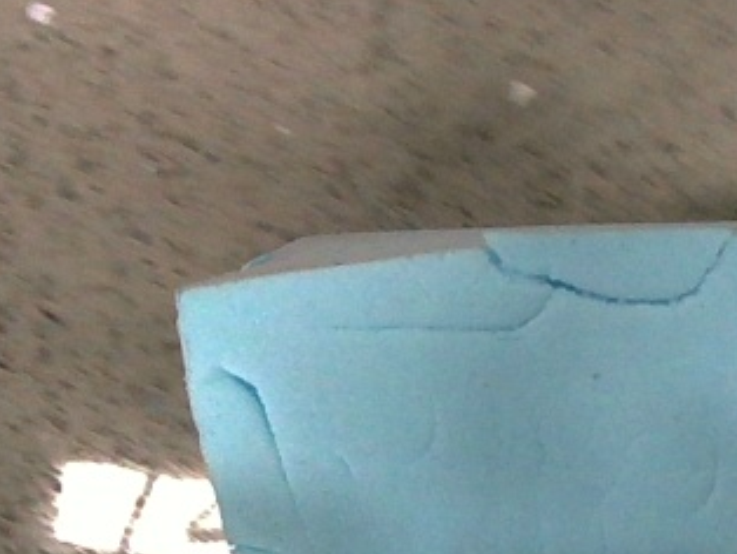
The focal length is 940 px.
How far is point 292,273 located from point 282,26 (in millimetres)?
129

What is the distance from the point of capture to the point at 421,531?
74 millimetres

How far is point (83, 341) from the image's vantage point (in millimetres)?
191

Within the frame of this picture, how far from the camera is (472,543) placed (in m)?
0.074

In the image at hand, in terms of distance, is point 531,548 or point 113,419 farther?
point 113,419

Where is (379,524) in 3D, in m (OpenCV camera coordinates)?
(0.001, 0.020, 0.075)

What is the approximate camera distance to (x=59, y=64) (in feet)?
0.628

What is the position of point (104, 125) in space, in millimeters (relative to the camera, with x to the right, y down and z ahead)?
(-50, -29, 192)

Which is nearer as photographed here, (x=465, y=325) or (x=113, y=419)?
(x=465, y=325)

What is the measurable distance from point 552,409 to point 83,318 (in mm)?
138

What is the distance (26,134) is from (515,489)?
14.7cm

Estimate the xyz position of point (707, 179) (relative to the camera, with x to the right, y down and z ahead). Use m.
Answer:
(0.072, -0.021, 0.197)

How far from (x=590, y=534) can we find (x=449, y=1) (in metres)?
0.144

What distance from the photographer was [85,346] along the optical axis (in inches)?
7.52

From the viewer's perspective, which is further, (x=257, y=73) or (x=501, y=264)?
(x=257, y=73)

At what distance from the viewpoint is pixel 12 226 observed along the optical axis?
0.191 meters

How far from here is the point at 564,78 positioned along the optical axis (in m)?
0.196

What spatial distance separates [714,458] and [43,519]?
15.6cm

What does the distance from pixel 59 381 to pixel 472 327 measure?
0.138m

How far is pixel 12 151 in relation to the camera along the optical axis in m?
0.191

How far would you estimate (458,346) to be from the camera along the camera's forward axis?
0.237ft
